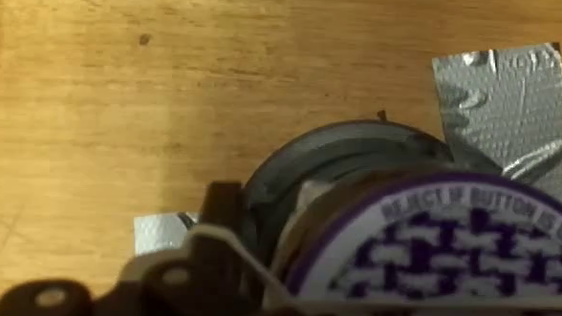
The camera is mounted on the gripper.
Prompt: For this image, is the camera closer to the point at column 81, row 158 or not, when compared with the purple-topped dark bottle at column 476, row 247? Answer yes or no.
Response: No

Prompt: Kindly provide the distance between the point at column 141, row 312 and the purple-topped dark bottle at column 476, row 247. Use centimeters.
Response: Roughly 6.7 centimeters

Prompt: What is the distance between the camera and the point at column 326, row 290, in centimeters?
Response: Roughly 14.0 centimeters

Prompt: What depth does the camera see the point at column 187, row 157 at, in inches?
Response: Roughly 10.2 inches

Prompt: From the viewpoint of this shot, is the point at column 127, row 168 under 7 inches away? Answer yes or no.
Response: No

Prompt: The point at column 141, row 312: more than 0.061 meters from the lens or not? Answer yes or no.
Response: Yes

